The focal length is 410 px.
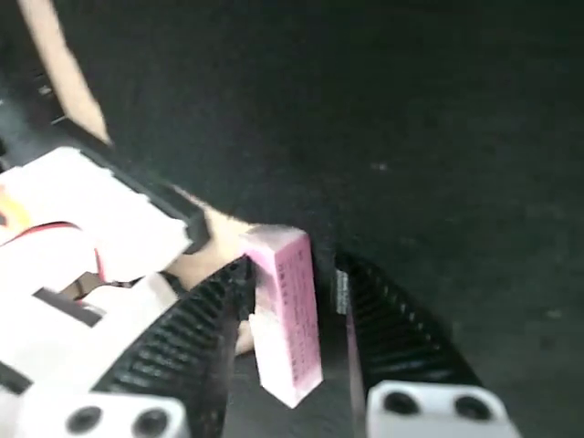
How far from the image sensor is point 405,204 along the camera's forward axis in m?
0.101

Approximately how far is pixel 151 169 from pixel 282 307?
61 mm

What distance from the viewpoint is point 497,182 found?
8.9 cm

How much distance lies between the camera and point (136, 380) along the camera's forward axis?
0.084 meters

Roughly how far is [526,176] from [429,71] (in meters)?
0.030

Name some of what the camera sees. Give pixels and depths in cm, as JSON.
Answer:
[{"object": "tilted pink eraser", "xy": [286, 320], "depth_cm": 12.6}]

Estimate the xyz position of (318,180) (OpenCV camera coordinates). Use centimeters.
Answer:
(0.8, -0.9, 10.8)

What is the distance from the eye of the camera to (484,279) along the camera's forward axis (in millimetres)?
105

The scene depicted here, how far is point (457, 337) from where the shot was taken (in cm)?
11.9

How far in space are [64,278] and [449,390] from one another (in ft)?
0.443

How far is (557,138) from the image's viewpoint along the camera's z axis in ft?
0.261

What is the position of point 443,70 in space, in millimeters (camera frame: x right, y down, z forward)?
(31, -28, 81)

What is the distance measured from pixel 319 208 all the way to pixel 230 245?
40 mm

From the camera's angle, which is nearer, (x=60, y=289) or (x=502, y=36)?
(x=502, y=36)

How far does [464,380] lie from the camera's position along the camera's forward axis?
3.27 inches

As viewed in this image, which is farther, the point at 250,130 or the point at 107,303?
the point at 107,303

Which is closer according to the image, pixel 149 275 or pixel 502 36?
pixel 502 36

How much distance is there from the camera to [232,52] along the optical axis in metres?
0.097
